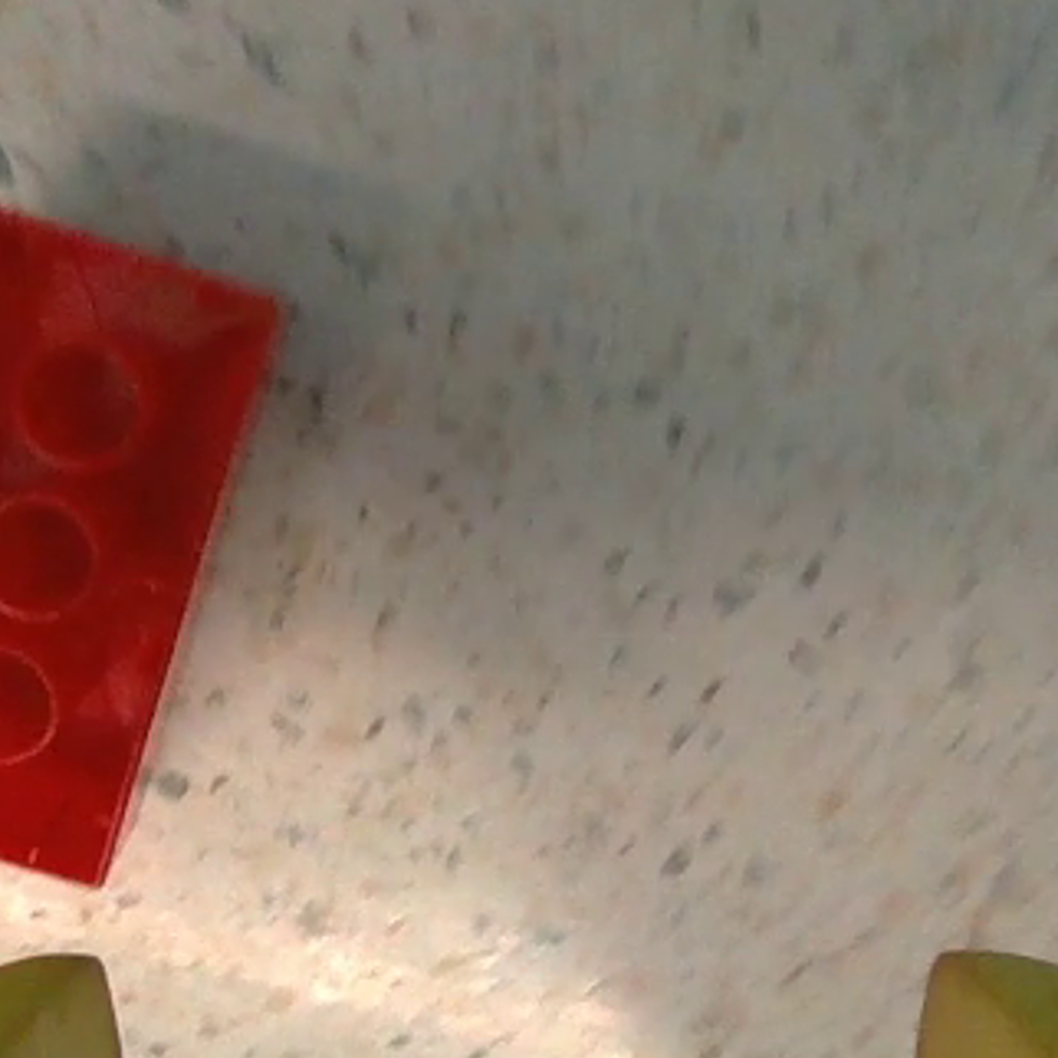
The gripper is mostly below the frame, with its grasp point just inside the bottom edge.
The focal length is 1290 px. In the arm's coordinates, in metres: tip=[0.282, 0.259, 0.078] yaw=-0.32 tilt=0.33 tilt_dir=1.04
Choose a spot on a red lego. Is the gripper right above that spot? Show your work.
Red lego: pixel (41, 547)
Where the gripper would land: (475, 760)
Offset right in the picture: about -0.044 m
Offset up in the picture: about 0.030 m
Picture right, in the arm's axes = (cos(yaw), sin(yaw)) = (cos(-0.32), sin(-0.32)) = (0.949, -0.315)
Picture up, in the arm's axes = (-sin(yaw), cos(yaw)) = (0.315, 0.949)
Move = offset right * picture right + offset up * picture up = -0.044 * (0.949, -0.315) + 0.030 * (0.315, 0.949) = (-0.032, 0.042) m
Goal = tip + move = (0.282, 0.259) + (-0.032, 0.042) = (0.250, 0.301) m
Distance to move = sqrt((-0.032)^2 + 0.042^2) = 0.053 m
Lined up (within 0.02 m)? 0.053 >= 0.02, so no
